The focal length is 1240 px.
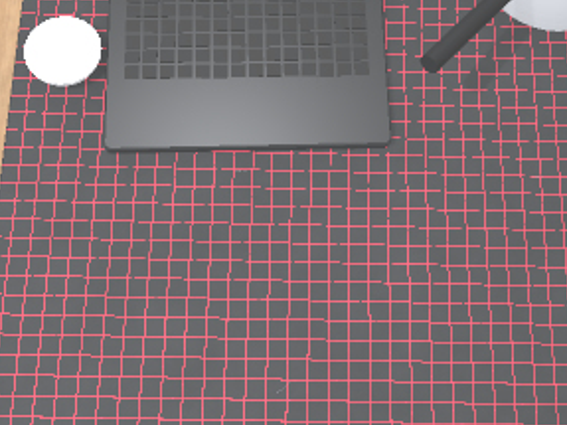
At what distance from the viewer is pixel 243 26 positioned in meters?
1.353

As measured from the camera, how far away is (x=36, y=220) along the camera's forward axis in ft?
4.202

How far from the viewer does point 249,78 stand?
1331 mm

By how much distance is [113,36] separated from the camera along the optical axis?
4.422ft

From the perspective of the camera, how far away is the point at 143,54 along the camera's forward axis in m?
1.339

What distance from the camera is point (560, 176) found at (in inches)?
51.32

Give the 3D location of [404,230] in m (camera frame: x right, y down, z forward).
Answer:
(0.124, 0.018, 1.280)

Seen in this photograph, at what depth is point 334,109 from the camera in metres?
1.317

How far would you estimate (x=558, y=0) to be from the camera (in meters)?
1.309

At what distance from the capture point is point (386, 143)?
4.279 ft
